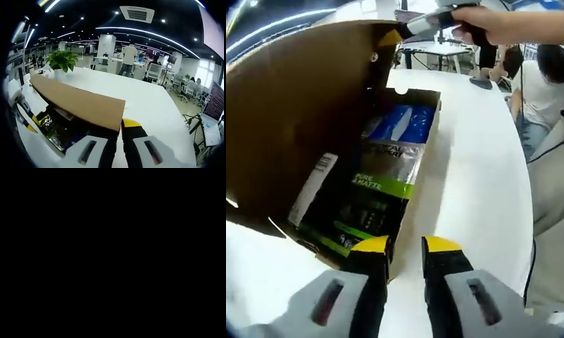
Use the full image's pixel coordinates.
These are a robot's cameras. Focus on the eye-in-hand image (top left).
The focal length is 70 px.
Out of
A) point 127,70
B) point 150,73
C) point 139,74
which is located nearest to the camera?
point 150,73

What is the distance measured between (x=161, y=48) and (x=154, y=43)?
37.34 inches

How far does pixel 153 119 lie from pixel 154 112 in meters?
0.071

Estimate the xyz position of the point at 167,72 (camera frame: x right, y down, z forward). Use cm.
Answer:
(263.6, -67.2, 322.6)

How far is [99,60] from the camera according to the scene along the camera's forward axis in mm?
4977

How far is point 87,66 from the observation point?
13.340 ft

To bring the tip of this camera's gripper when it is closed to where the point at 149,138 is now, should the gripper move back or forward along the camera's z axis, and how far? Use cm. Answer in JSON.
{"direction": "back", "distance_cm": 7.8}

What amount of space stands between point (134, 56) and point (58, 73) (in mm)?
2464

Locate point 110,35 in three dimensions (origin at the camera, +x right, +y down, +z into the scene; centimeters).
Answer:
(-54.5, -371.6, 462.6)

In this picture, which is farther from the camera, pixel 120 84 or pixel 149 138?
pixel 120 84

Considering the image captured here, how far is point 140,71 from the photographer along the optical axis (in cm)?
294.0

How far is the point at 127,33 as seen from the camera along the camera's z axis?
13.373ft

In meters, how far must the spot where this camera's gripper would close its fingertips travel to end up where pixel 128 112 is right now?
0.286

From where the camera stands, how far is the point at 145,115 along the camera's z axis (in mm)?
385

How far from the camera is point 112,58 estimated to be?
10.582 feet

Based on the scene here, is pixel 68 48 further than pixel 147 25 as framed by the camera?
Yes

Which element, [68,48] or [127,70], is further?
[68,48]

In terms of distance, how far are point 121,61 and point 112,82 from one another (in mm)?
2543

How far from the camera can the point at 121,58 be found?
5280mm

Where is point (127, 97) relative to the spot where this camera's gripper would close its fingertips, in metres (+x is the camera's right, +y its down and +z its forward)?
(0.064, 0.034, 0.409)

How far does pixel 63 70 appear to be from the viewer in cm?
53.7

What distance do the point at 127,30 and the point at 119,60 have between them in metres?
2.527

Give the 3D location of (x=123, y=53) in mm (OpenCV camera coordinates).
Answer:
(209, -1157, 2527)

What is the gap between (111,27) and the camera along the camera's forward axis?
3142mm

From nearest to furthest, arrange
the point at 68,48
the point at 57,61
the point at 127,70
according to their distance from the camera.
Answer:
the point at 57,61
the point at 127,70
the point at 68,48

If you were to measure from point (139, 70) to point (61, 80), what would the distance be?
2.829 m

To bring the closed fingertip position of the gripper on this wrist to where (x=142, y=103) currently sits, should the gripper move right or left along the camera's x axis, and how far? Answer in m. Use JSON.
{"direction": "right", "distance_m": 0.167}
